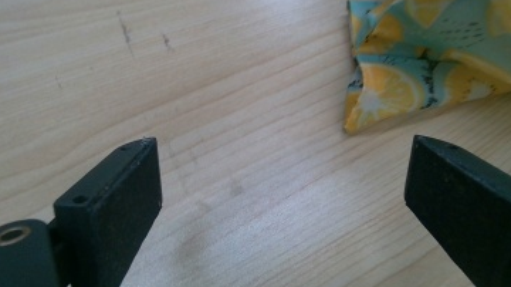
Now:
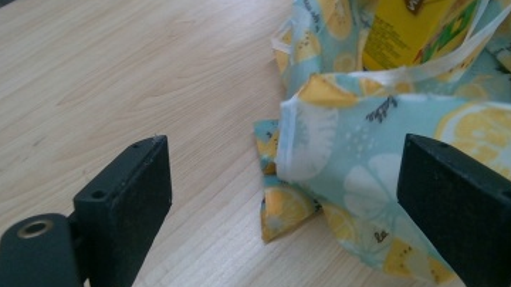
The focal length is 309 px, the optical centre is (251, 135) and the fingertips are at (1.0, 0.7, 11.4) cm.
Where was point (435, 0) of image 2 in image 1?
out of view
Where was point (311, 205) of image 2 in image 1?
[424, 93]
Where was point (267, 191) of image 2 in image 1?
[366, 65]
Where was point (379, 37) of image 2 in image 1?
out of view
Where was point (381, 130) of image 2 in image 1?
out of view
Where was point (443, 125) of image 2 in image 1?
out of view
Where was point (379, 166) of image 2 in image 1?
out of view
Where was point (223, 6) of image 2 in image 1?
out of view
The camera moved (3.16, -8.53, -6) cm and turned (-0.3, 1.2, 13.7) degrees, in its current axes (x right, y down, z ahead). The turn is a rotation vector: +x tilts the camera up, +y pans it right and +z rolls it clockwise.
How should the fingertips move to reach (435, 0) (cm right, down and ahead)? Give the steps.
Match in image 1: out of view, so can't triangulate
Depth by eye: about 17.5 cm
Right of the camera = (x - centre x) * depth / focal length = (435 - 251) * 17.5 / 309 = 10.4 cm
Down from the camera = (y - centre y) * depth / focal length = (0 - 135) * 17.5 / 309 = -7.6 cm
Offset = (right, down, depth) - fingertips = (10.4, -7.6, 17.5) - (1.0, 0.7, 11.4) = (9.4, -8.3, 6.1) cm
Between the fingers? no
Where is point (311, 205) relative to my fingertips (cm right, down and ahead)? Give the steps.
Match in image 1: (424, 93)
Lens distortion: small
With the camera's turn undone = (424, 93) rotated by (0.3, -1.2, -13.7) degrees = (401, 53)
Parallax in y = 53 - 205 = -152 px
Pixels from centre = 53 - 135 = -82 px
Depth = (focal length * move down - pixels from centre * move ahead) / parallax = (309 * (-8.53) - (-82) * (-6)) / (-152) = (-2635.77 - 492) / (-152) = -3127.77 / (-152) = 20.6 cm
Right of the camera = (x - centre x) * depth / focal length = (311 - 251) * 20.6 / 309 = 4.0 cm
Down from the camera = (y - centre y) * depth / focal length = (205 - 135) * 20.6 / 309 = 4.7 cm
Offset = (right, down, depth) - fingertips = (4.0, 4.7, 20.6) - (1.0, 0.7, 11.4) = (3.0, 4.0, 9.2) cm
Between the fingers? no
